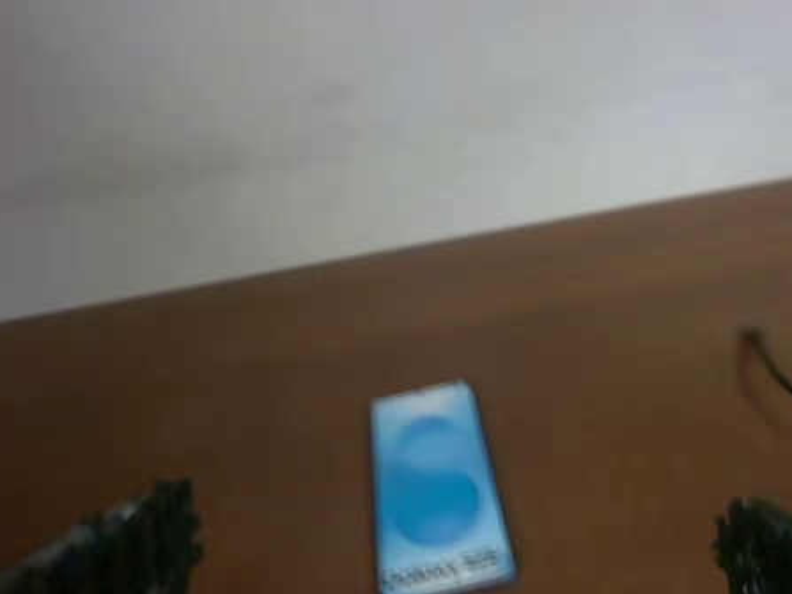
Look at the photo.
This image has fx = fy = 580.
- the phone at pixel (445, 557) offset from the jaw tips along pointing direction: 16.1 cm
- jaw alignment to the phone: Left: 1.3 cm and down: 19.0 cm
